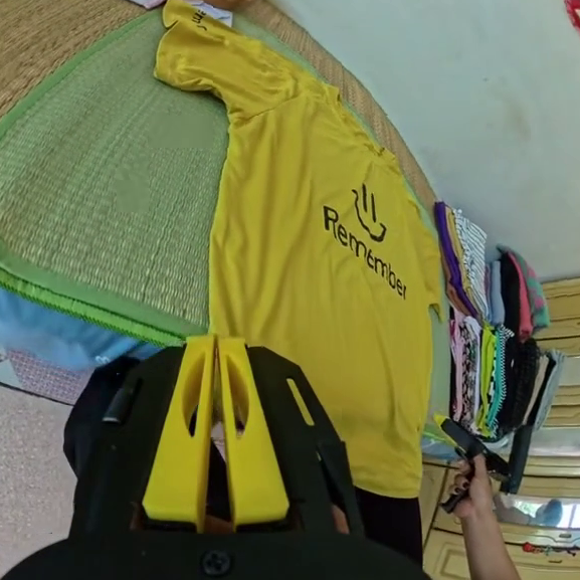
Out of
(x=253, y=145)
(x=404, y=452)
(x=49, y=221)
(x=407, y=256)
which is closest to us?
(x=49, y=221)

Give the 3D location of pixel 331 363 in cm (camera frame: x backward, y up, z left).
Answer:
(-32.7, -8.4, -5.0)

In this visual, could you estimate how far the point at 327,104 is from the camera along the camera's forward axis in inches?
20.51

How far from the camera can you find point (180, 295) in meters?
0.20

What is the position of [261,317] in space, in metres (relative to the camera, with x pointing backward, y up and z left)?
(-0.256, -0.024, 0.025)

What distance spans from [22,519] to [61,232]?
2.238 feet

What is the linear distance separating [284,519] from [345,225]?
41.6 cm

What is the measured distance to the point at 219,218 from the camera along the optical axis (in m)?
0.25

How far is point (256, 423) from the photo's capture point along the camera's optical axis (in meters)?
0.08

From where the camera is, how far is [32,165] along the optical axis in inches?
5.44

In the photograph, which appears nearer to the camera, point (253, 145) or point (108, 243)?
point (108, 243)

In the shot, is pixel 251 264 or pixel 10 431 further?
pixel 10 431

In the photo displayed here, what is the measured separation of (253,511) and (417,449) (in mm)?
516

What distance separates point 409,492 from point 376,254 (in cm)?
40.6

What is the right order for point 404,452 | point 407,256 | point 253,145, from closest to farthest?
point 253,145, point 404,452, point 407,256

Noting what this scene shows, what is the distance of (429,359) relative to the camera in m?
0.58

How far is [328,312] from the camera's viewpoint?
34.2cm

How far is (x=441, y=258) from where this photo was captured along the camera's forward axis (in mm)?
889

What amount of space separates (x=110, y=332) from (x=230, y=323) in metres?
0.10

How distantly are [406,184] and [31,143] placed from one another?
850mm

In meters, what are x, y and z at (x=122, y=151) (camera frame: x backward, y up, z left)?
(-0.200, 0.126, 0.132)

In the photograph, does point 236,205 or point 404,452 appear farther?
point 404,452

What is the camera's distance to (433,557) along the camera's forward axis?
95.5 centimetres
